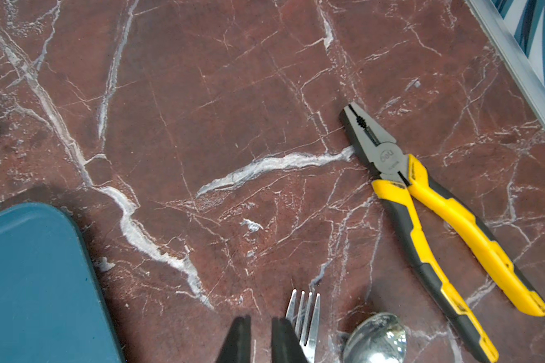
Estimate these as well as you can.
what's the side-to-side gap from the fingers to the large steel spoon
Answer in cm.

Right 6.9 centimeters.

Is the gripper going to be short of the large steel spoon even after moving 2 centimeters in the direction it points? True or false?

True.

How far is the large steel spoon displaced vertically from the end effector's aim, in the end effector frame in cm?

Down 7.8 centimeters.

